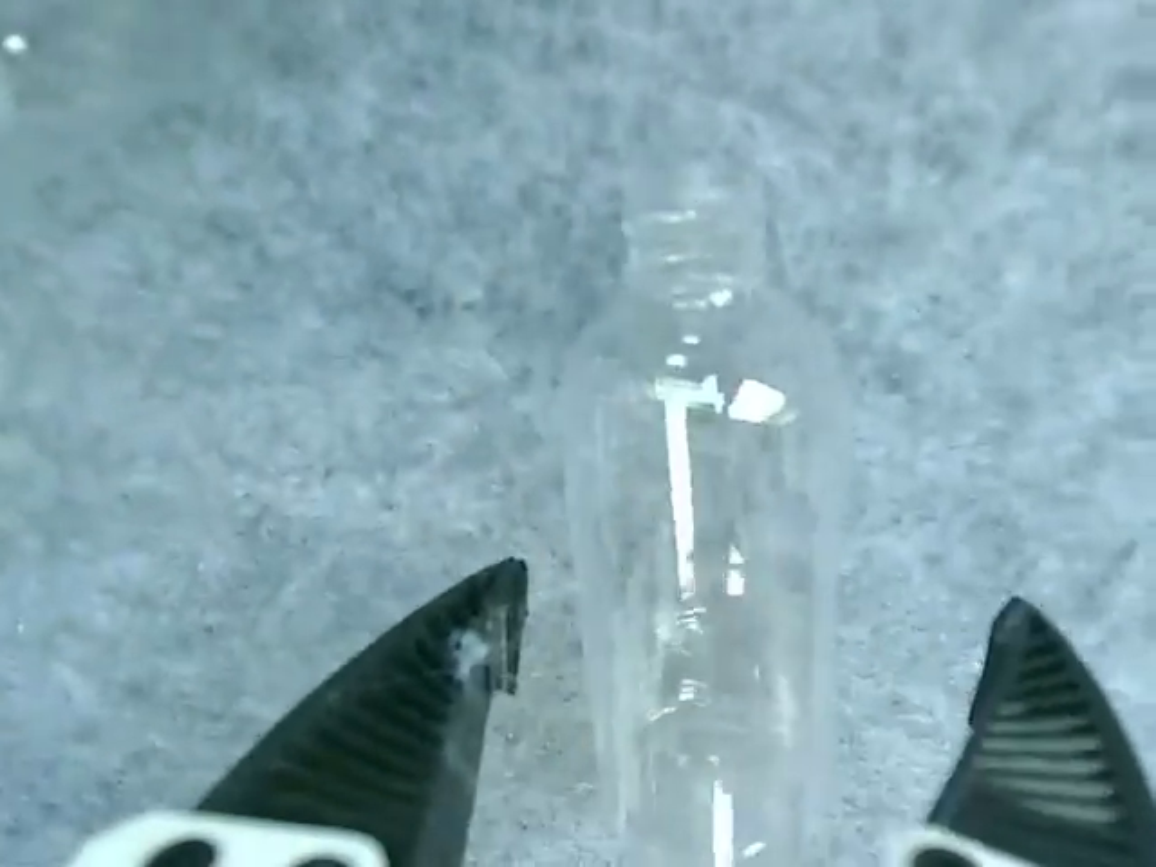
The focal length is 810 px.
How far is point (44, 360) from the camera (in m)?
0.140
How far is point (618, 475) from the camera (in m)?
0.144
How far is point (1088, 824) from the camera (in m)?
0.076
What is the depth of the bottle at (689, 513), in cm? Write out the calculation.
Physical size ≈ 4.8 cm
Edges: (568, 513), (839, 513)
Size in the image = 839 - 568 = 271 px
Distance = focal length × physical size / size in the image = 810 × 4.8 / 271 = 14.3 cm
